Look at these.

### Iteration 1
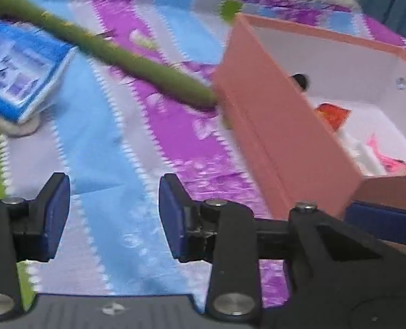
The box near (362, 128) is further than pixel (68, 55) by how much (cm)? roughly 21.7 centimeters
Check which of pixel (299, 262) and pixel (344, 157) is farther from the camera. pixel (344, 157)
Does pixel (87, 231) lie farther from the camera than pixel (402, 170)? no
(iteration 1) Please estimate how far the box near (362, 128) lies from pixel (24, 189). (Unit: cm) roughly 50.4 centimeters

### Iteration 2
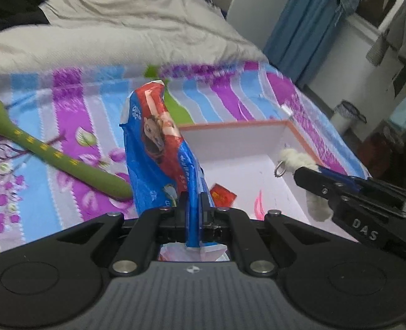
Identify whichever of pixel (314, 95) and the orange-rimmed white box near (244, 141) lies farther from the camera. pixel (314, 95)
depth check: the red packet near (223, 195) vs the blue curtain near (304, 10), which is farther the blue curtain
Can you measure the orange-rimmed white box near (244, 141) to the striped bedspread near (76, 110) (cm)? roughly 38.6 centimeters
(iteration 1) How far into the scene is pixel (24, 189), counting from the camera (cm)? roughly 33.9 centimeters
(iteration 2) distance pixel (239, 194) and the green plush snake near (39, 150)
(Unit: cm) roughly 41.3 centimeters

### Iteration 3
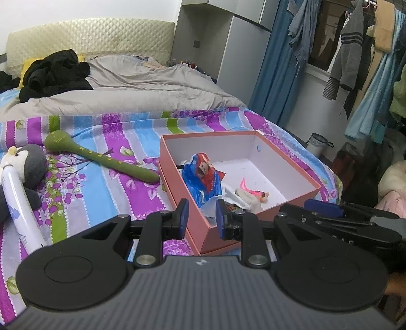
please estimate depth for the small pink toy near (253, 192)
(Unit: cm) roughly 52.9 centimeters
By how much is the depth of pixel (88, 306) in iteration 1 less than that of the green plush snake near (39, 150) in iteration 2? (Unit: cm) 30.4 centimeters
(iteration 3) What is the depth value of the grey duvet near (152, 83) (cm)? roughly 100.7 centimeters
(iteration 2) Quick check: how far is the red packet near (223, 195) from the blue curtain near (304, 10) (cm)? roughly 227.8 centimeters
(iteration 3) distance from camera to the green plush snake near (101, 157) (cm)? roughly 50.7 centimeters
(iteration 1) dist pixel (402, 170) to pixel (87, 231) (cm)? roughly 41.4 centimeters
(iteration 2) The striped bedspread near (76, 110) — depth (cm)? roughly 46.6 centimeters
